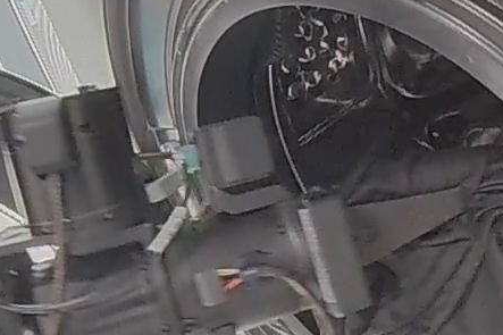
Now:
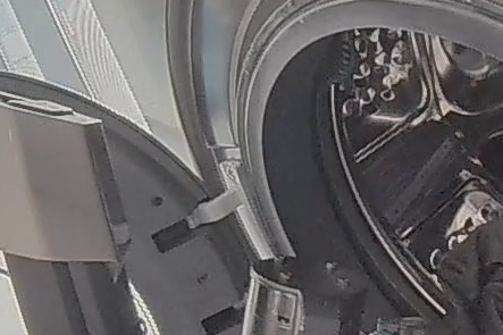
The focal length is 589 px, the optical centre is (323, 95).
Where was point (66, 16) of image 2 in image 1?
[24, 4]
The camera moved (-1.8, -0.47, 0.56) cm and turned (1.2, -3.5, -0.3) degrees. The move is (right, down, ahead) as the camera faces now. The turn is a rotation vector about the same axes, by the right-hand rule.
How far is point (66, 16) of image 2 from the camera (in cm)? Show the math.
In image 1: (24, 4)
Lens distortion: too large to triangulate
Depth by eye: about 239.7 cm
